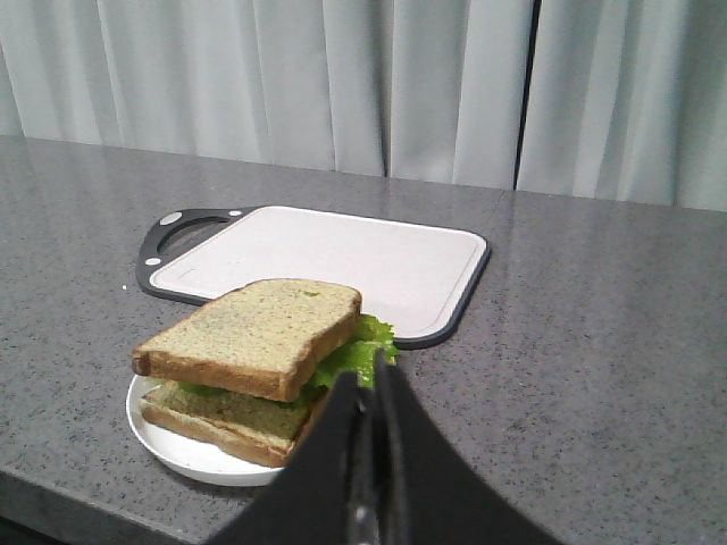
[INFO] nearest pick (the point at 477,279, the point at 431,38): The point at 477,279
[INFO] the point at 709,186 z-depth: 72.6 centimeters
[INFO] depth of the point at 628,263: 59.2 centimeters
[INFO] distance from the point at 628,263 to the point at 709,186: 23.6 centimeters
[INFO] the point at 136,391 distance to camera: 38.5 centimeters
